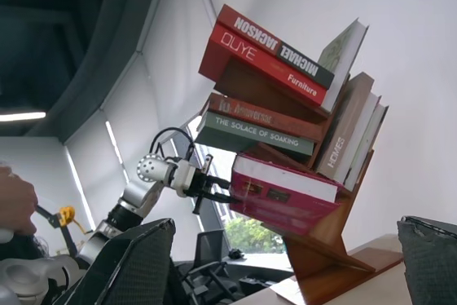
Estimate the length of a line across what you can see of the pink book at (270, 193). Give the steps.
True size ≈ 16.6 cm
Edges: (231, 182), (330, 212)
Size in the image = √((330 - 231)² + (212 - 182)²) = 103 px
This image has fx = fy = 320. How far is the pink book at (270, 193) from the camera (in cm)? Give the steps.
Distance = focal length × true size / size in the image = 320 × 16.6 / 103 = 51.6 cm
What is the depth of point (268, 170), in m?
0.49
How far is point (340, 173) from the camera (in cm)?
59.0
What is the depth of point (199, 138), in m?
0.54
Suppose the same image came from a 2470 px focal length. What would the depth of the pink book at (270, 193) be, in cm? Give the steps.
Distance = focal length × true size / size in the image = 2470 × 16.6 / 103 = 398.1 cm
